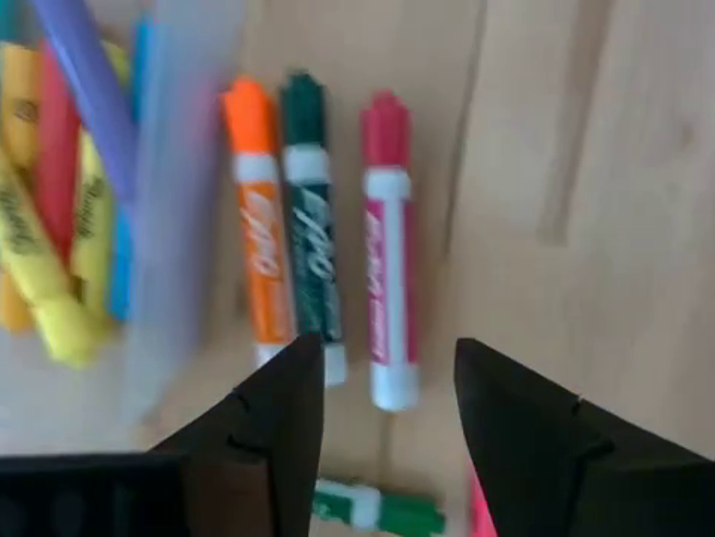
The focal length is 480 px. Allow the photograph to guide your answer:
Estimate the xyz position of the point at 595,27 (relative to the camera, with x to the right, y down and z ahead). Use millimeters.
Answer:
(86, -87, 176)

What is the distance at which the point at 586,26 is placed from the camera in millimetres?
177

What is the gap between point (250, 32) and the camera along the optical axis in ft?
0.631

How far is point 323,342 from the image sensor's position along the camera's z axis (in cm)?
19.0

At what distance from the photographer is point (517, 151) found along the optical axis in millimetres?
186

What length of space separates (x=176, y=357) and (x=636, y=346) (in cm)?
18.3

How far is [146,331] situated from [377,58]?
0.132m

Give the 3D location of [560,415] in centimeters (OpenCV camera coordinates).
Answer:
(2.9, 2.1, 7.0)

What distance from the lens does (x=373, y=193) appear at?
180mm

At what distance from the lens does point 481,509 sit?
0.659 feet

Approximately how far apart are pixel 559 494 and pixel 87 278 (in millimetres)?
192

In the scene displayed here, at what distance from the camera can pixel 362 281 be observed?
0.202 metres

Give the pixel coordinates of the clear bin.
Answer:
[173,194]

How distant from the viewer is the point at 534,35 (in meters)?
0.179

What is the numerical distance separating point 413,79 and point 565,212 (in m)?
0.078
